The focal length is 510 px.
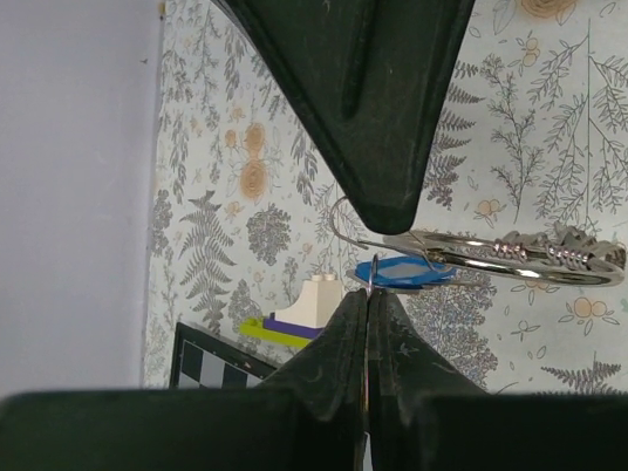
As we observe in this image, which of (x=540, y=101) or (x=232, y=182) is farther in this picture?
(x=232, y=182)

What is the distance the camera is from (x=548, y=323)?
31.3cm

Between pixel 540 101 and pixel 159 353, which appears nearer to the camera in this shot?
pixel 540 101

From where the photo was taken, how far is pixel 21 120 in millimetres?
568

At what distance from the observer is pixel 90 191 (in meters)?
0.625

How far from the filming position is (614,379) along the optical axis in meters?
0.285

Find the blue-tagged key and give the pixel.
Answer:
[404,272]

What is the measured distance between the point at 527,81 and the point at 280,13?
259 millimetres

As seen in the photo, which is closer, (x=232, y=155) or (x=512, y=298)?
(x=512, y=298)

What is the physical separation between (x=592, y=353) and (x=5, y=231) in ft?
1.856

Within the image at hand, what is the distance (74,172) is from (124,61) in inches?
5.85

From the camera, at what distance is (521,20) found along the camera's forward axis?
331 mm

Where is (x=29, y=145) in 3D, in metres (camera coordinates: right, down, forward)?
(-0.297, -0.095, 0.576)

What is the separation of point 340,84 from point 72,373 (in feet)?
1.991

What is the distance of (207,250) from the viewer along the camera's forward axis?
56.6 centimetres

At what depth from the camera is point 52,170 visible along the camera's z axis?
594 millimetres

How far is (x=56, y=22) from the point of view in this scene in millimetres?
585

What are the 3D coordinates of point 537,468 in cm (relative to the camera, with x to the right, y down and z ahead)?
(1.3, 1.4, 2.8)
